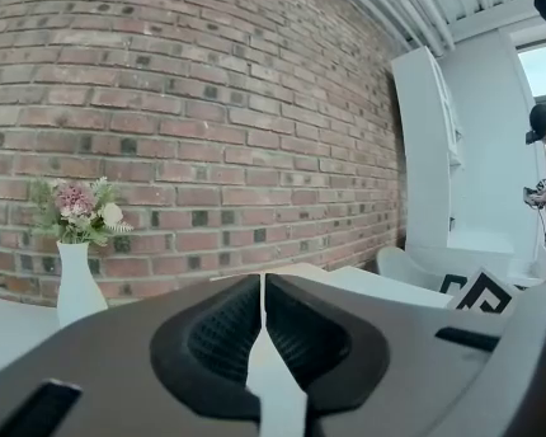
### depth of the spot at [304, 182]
The distance from the camera to the spot at [304, 182] comes out to 68.0cm.

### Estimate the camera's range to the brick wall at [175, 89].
From where the picture was taken, the brick wall at [175, 89] is about 40.3cm away.

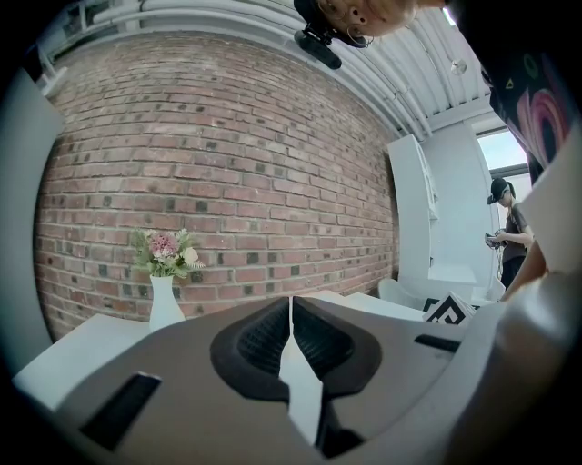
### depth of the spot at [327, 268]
The distance from the camera to the spot at [327, 268] comes out to 67.1cm.

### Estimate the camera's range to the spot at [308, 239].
From where the picture was taken, the spot at [308, 239] is about 62.4cm away.

